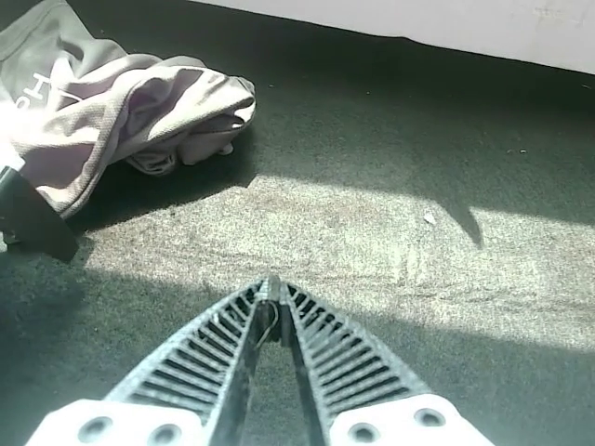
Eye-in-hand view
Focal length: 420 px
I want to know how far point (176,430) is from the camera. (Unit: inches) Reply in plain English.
It's 2.9 in away.
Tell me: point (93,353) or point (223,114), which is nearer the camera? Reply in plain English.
Point (93,353) is nearer.
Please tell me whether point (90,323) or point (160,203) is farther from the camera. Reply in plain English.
The farther one is point (160,203).
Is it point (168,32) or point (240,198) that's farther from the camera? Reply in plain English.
It's point (168,32).
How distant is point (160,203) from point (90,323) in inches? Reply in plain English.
That's roughly 3.6 in.
